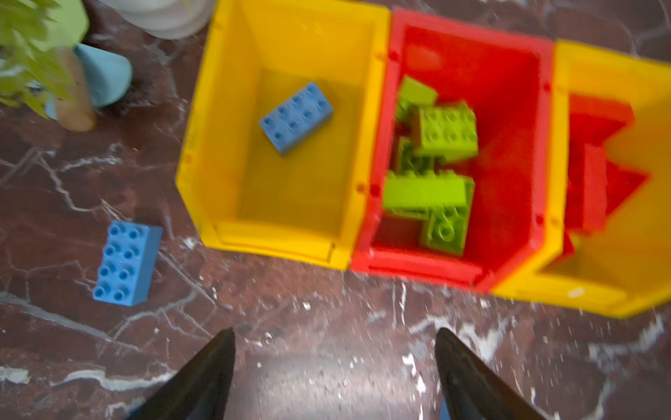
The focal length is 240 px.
Q1. If the gripper's shell got scuffed by the blue brick at pixel column 134, row 241, which side, left or right in the camera's view, would the scuff most likely be on?
1) right 2) left
A1. 2)

Q2. Would rotating the camera to the right push the blue brick at pixel column 134, row 241 further from the centre of view?
1) yes 2) no
A2. 1)

